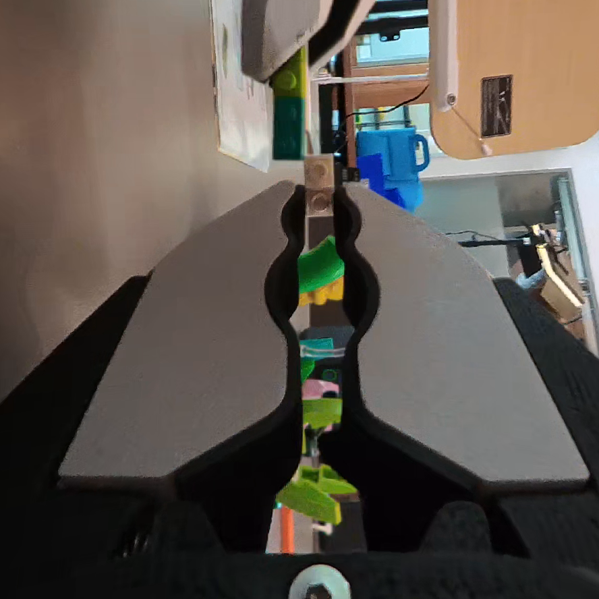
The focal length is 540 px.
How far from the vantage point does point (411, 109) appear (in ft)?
14.599

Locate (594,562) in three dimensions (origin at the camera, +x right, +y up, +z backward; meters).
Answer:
(0.031, -0.026, -0.060)

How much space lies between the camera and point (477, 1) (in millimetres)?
538

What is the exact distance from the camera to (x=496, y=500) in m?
0.065

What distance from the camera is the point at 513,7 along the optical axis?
54.8 cm

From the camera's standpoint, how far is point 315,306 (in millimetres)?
699

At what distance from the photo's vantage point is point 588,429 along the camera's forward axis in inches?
2.80

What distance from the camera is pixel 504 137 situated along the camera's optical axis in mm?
618

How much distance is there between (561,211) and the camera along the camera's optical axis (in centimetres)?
420.2

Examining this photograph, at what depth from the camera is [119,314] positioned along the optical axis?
9.0 cm

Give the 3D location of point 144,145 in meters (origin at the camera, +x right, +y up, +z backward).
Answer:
(-0.045, 0.047, -0.157)
